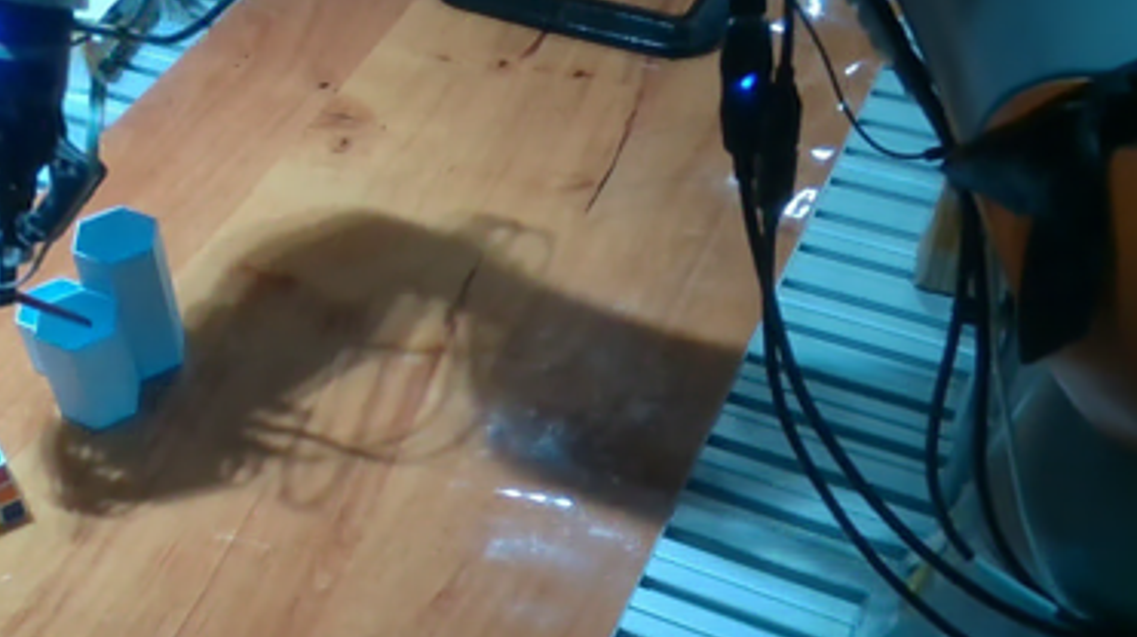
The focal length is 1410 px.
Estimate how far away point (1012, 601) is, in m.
0.686
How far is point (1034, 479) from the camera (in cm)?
67.9
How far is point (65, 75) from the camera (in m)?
0.810
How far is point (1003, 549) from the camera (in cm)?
68.4
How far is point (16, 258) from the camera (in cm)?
84.0
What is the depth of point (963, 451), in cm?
72.8
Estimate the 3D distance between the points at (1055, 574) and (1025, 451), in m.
0.062
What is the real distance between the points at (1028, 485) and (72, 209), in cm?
54.2
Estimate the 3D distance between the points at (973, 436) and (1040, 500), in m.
0.061
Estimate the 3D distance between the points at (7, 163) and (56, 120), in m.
0.038
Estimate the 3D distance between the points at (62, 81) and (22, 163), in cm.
5.2
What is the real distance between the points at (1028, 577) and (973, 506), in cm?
4.6
